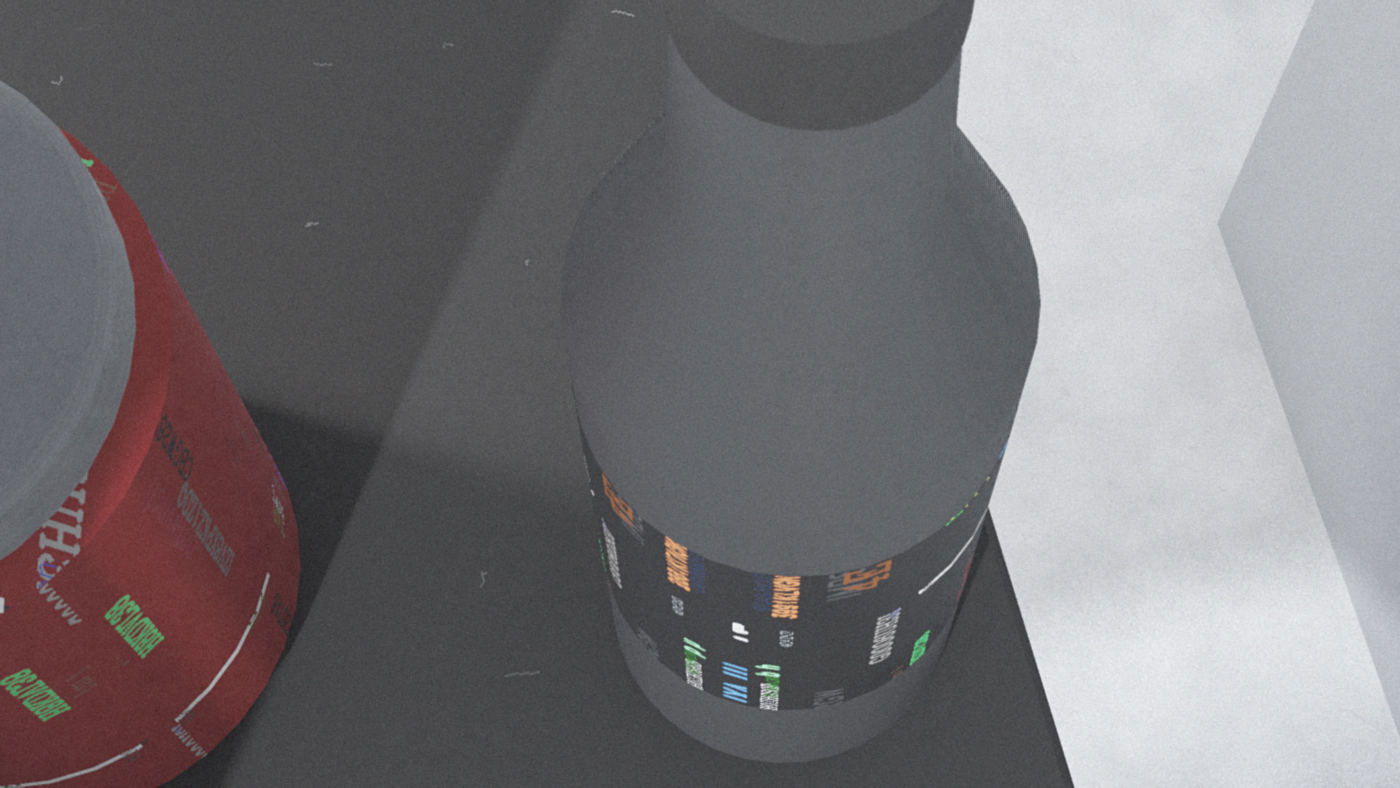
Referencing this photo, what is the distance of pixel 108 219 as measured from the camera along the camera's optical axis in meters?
0.328

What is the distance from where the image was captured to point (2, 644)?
1.104 feet

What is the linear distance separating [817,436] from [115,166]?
0.227m

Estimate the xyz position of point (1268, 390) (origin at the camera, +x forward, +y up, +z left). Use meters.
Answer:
(1.322, 0.002, -0.300)

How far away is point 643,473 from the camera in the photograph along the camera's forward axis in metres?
0.307

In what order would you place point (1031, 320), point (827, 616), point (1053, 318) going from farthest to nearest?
point (1053, 318), point (827, 616), point (1031, 320)

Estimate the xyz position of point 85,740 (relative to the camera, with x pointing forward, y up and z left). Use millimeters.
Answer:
(387, -54, 95)

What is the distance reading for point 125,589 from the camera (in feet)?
1.150

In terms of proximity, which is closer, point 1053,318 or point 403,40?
point 403,40

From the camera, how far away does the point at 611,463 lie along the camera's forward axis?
0.318 metres

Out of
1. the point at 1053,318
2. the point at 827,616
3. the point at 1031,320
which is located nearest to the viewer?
the point at 1031,320

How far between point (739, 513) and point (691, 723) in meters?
0.128

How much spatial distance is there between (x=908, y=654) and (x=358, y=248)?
142 mm

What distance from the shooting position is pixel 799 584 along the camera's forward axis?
0.327 m

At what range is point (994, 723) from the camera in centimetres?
43.4

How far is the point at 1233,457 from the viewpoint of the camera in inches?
51.53

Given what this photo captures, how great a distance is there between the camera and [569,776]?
1.416 ft

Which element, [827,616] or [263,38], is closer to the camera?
[827,616]

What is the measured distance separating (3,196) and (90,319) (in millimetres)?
22

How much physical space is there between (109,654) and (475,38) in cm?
16.5

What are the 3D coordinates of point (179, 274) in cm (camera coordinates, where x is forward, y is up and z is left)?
(46.5, 2.2, 9.7)

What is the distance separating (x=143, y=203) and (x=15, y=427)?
16.2cm
